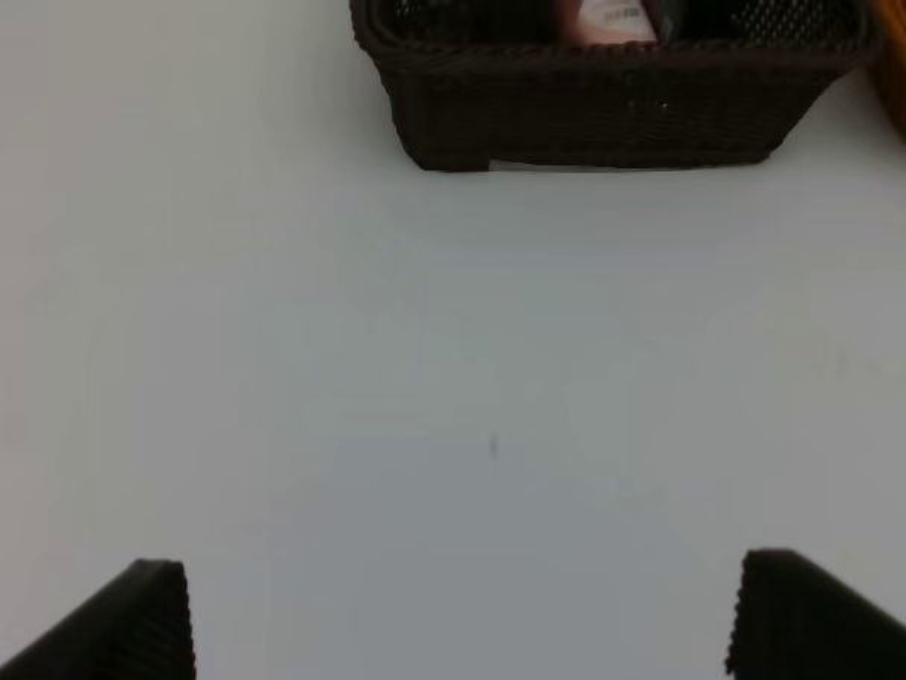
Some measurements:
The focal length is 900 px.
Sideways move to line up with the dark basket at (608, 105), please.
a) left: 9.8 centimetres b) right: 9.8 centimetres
b)

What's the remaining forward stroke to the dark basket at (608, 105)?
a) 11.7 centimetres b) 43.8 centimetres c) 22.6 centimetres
b)

